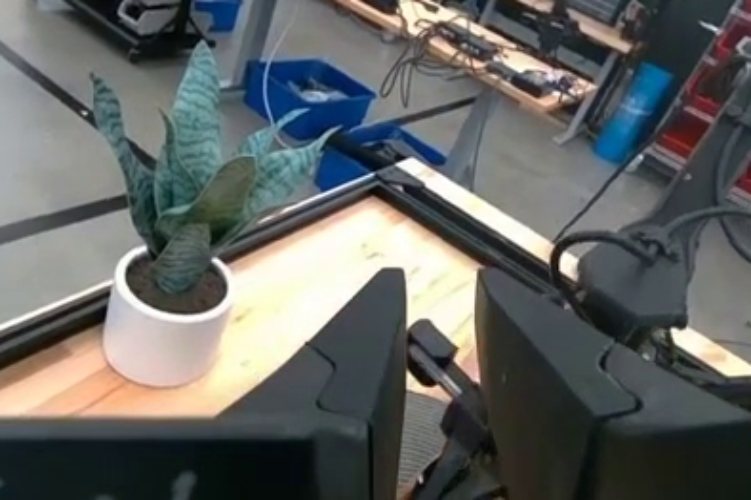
<question>How far forward of the tool tip is the plant pot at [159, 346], along the tool axis in inches?</question>
<answer>The plant pot is 11.9 inches ahead.</answer>
<question>Could you tell me how far to the left or right the white-potted plant is from the fingers in inches?</question>
<answer>4.6 inches to the left, more or less.</answer>
<question>How far forward of the tool tip is the white-potted plant, along the tool axis in inches?</question>
<answer>Roughly 10.4 inches ahead of the tips.</answer>
<question>In the wrist-mounted camera's frame, is an up or a down shift needed to point at the plant pot?</question>
<answer>Shift down.</answer>
